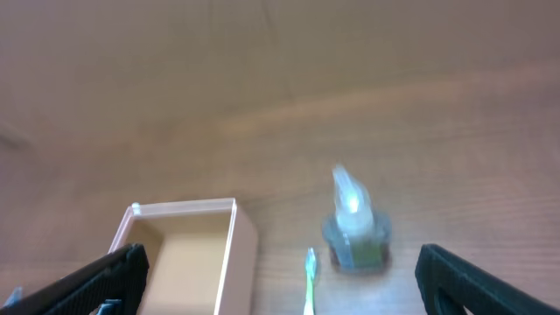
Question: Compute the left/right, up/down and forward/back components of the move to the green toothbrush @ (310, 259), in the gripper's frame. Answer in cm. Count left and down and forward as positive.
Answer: (-4.8, 24.8, 25.4)

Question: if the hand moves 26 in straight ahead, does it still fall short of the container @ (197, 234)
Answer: No

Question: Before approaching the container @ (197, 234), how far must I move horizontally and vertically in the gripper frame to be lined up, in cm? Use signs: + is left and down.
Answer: (14.3, 26.1)

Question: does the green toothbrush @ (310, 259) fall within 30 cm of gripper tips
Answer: No

